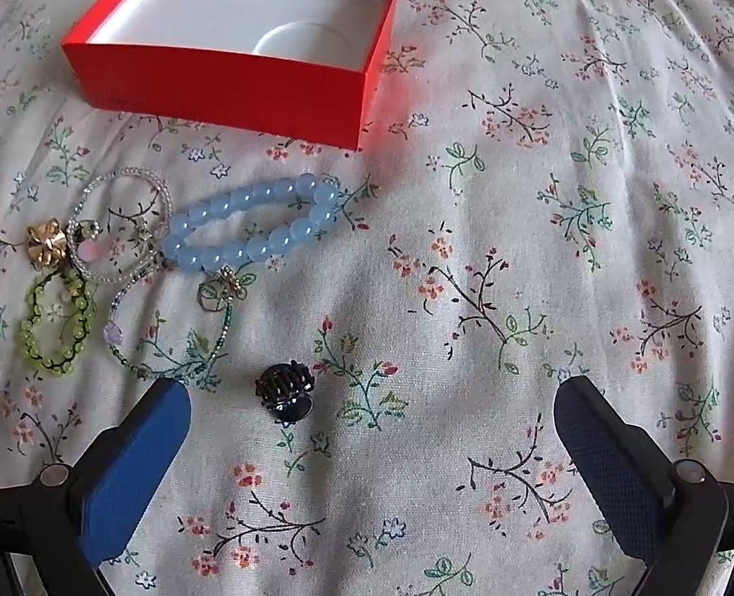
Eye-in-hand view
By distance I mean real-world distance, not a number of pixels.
I want to know how far the spot at (548, 275) is from the spot at (548, 11). A rough figure will do.
=> 25cm
How far does the spot at (506, 93) lie from the point of view of this shot? A rough figure will do.
=> 25cm
Between the spot at (297, 193) and the spot at (548, 11), which is nearer the lens?
=> the spot at (297, 193)
Tell me the distance from the viewpoint to the spot at (509, 211). A rough figure will do.
=> 21cm
Report the depth value at the spot at (581, 395). A rough figure will do.
=> 9cm
I want to know how far the spot at (360, 524) is from the camera. A rough figure will do.
=> 15cm
How far does the camera sit from the spot at (548, 275)? A rough figure will do.
=> 20cm
